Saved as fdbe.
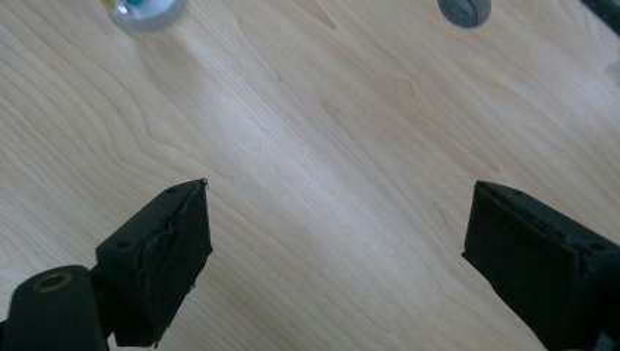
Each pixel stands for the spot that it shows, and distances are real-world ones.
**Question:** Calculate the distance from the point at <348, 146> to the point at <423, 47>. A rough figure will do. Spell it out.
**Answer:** one hundred eight millimetres

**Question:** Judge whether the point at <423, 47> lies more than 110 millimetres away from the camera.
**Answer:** yes

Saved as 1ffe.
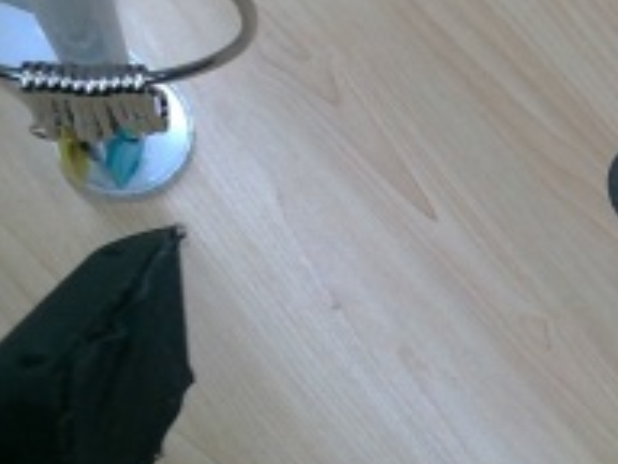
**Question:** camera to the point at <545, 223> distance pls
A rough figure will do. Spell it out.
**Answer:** three hundred thirty-nine millimetres

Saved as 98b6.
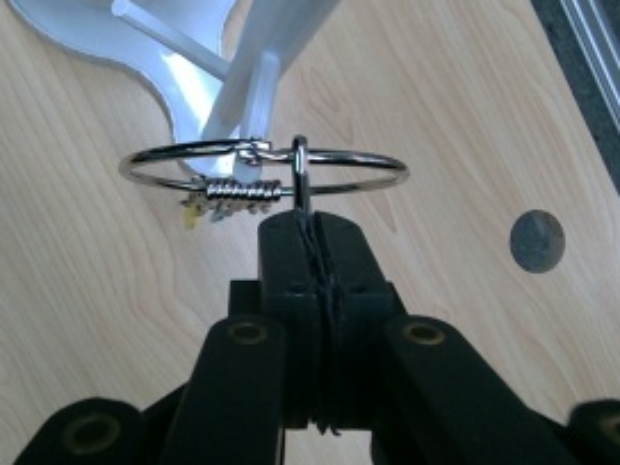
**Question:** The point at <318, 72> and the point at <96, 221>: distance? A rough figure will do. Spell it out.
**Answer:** one hundred eighty-four millimetres

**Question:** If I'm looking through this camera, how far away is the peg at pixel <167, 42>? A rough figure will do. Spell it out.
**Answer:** one hundred seventy-four millimetres

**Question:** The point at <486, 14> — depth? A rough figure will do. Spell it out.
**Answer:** three hundred eighty-eight millimetres

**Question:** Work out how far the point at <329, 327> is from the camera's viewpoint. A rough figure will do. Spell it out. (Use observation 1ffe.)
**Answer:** three hundred sixteen millimetres

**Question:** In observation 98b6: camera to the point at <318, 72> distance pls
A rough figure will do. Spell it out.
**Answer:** three hundred fifty-one millimetres

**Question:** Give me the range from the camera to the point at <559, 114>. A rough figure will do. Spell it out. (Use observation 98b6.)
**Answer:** four hundred nine millimetres

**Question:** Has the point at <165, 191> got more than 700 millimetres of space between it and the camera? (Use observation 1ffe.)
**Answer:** no

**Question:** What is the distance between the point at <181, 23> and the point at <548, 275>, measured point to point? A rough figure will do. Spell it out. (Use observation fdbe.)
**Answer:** two hundred sixty-two millimetres

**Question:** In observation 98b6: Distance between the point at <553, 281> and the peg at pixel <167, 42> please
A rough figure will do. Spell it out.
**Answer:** three hundred fifty-three millimetres

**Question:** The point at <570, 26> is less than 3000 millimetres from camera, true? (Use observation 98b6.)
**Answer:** yes

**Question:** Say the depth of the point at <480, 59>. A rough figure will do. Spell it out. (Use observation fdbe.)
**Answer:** two hundred sixty-eight millimetres

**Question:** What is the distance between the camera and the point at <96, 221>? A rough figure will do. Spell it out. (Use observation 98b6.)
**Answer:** three hundred nine millimetres

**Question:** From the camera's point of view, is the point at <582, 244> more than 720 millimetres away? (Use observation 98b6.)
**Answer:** no

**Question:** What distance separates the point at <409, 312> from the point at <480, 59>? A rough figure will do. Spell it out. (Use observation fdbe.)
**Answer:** two hundred fourteen millimetres

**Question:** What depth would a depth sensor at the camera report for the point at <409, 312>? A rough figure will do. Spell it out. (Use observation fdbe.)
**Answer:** two hundred thirty millimetres

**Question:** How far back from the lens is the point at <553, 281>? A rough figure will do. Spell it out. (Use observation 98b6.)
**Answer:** four hundred nine millimetres

